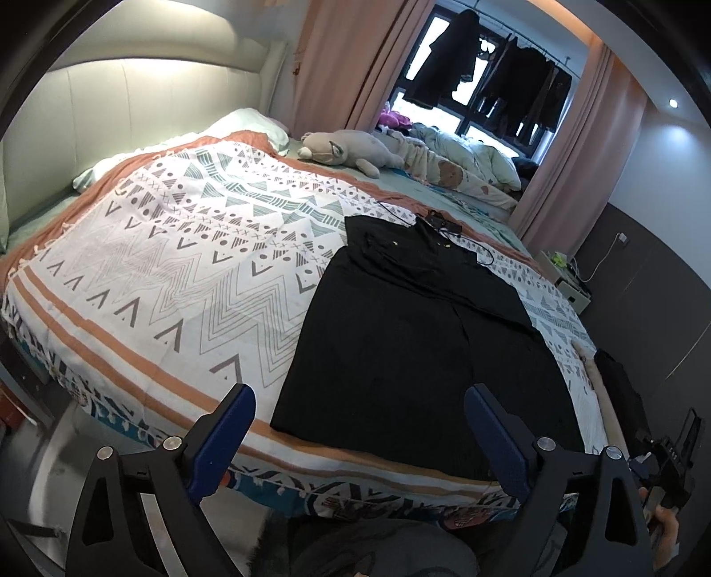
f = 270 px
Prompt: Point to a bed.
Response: x=310, y=484

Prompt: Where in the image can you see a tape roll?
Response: Tape roll not found

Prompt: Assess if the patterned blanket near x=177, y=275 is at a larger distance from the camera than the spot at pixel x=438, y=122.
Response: No

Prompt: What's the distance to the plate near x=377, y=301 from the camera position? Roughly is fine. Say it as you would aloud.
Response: Not in frame

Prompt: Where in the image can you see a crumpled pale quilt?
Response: x=471, y=154

